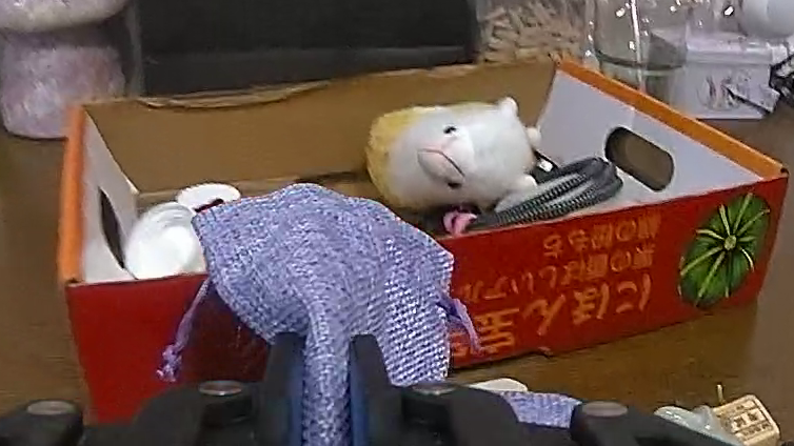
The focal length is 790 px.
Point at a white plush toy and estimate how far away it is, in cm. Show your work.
Pixel: (430, 155)
Opposite edges: (448, 106), (458, 204)
Span in the image = √((458 - 448)² + (204 - 106)²) = 99 px
Physical span ≈ 5.2 cm
Depth = focal length × physical span / span in the image = 790 × 5.2 / 99 = 41.5 cm
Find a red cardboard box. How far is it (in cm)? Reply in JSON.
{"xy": [647, 260], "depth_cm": 31.9}
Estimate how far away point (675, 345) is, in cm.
32.9
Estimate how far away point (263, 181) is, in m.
0.500
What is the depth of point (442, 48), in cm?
61.5
